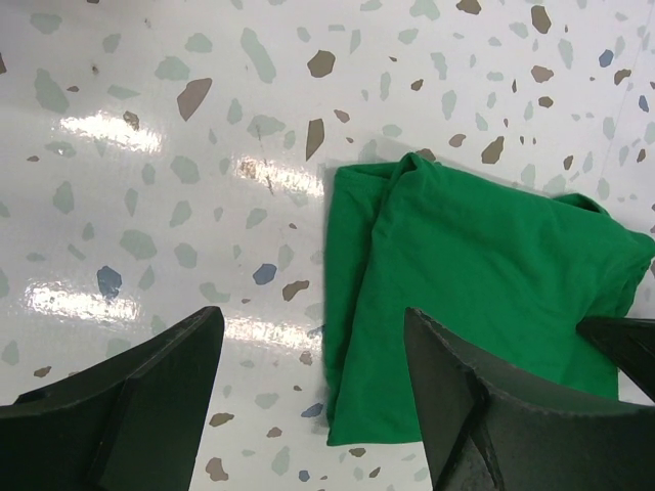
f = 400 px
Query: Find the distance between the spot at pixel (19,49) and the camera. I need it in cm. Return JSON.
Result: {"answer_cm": 19.8}
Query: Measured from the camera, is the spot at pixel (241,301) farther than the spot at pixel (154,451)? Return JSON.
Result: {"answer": true}
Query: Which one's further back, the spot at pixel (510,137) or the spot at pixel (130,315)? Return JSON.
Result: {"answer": "spot at pixel (510,137)"}
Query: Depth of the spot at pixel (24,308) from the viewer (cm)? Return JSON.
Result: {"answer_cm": 21.4}
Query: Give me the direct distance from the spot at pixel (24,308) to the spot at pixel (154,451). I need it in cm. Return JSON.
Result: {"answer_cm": 17.8}
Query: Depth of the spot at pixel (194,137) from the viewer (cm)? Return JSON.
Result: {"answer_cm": 22.9}
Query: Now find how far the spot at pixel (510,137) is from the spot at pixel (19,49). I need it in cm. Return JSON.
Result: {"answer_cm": 30.5}
